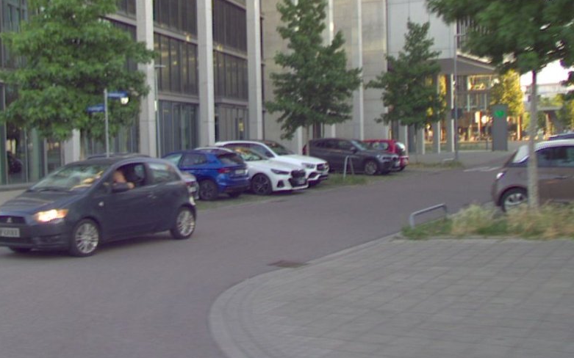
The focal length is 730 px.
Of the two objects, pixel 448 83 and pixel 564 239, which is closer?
pixel 564 239

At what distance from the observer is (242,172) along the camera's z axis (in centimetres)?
2180

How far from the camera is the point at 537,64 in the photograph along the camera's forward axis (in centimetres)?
1165

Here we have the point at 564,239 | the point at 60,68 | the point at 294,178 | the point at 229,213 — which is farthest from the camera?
the point at 294,178

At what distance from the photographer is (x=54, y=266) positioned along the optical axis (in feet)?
32.5

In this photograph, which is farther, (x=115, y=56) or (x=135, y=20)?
(x=135, y=20)

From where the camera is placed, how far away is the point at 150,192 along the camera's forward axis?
1224 cm

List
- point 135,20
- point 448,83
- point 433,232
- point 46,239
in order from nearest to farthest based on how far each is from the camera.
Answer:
point 46,239 < point 433,232 < point 135,20 < point 448,83

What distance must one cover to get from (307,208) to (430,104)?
874 inches

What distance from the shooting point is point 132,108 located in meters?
17.5

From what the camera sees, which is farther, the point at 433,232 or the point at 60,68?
the point at 60,68

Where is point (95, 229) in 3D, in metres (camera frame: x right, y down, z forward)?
(-2.96, 0.75, 11.02)

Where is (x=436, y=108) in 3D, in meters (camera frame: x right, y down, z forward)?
(7.48, -3.52, 38.95)

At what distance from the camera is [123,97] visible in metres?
17.3

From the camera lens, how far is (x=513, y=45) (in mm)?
12175

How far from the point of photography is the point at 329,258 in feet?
36.9

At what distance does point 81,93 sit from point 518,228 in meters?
10.5

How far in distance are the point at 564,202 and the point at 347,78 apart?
14169 millimetres

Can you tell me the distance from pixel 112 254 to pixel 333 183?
1688cm

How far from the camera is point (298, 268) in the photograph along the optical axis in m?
10.3

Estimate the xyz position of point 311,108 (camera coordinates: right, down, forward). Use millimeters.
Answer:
(872, -2706, 28946)

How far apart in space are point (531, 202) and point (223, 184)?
898cm

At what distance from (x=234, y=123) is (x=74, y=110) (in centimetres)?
4084
